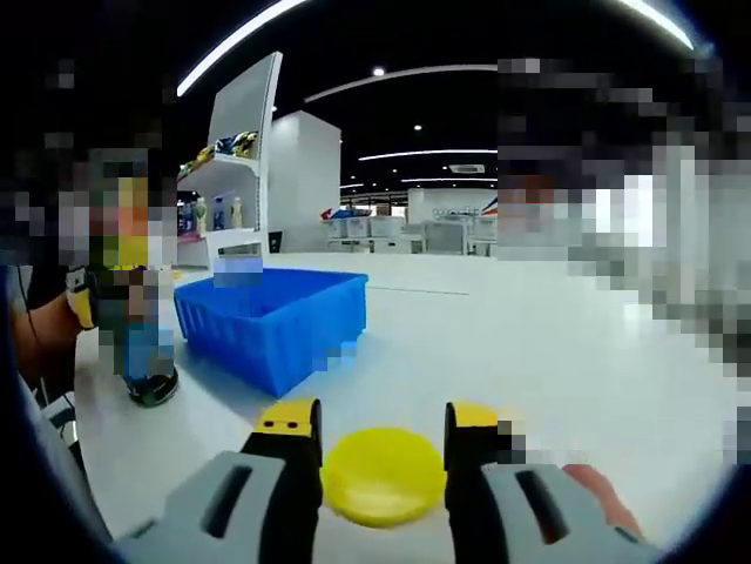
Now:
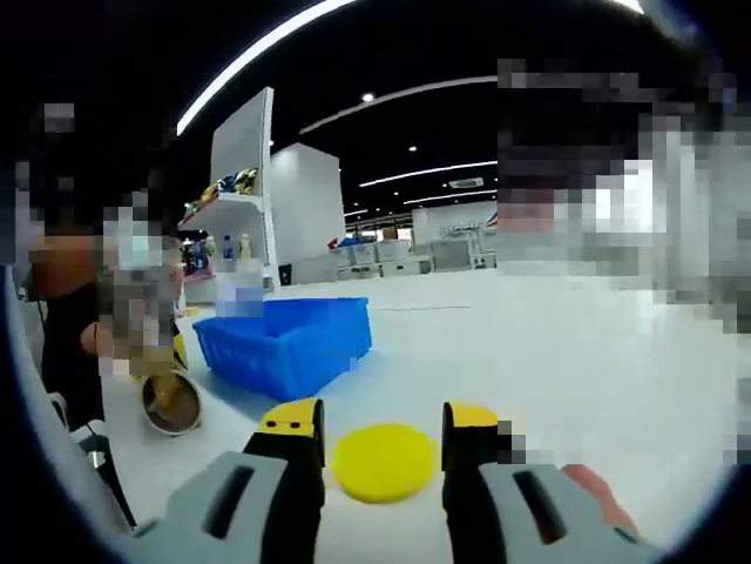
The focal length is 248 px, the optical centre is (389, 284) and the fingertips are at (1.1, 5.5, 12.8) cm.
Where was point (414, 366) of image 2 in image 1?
[414, 355]
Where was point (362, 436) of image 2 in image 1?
[361, 441]
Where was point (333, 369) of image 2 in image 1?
[324, 353]
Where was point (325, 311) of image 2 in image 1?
[320, 287]
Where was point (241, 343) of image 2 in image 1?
[222, 318]
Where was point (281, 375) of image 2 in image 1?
[265, 356]
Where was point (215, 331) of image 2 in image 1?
[193, 300]
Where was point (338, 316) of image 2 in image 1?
[333, 294]
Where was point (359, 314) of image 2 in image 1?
[356, 292]
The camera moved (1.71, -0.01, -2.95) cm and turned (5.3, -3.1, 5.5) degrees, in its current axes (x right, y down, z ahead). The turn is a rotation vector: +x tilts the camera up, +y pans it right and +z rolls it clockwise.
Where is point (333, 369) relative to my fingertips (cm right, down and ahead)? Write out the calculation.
Match in image 1: (324, 353)
Lens distortion: too large to triangulate
Depth by eye ≈ 26.1 cm
Right of the camera ≈ -6.2 cm
Down from the camera ≈ 9.5 cm
From the fingertips = (right, down, depth) − fingertips = (-6.2, 9.5, 26.1) − (1.1, 5.5, 12.8) = (-7.3, 4.0, 13.3) cm
If I closed now, would that point be between the fingertips? no
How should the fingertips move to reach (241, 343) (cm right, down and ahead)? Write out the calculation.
Match in image 1: (222, 318)
Lens distortion: too large to triangulate
Depth by eye ≈ 21.5 cm
Right of the camera ≈ -15.1 cm
Down from the camera ≈ 6.0 cm
From the fingertips = (right, down, depth) − fingertips = (-15.1, 6.0, 21.5) − (1.1, 5.5, 12.8) = (-16.2, 0.5, 8.7) cm
If I closed now, would that point be between the fingertips? no
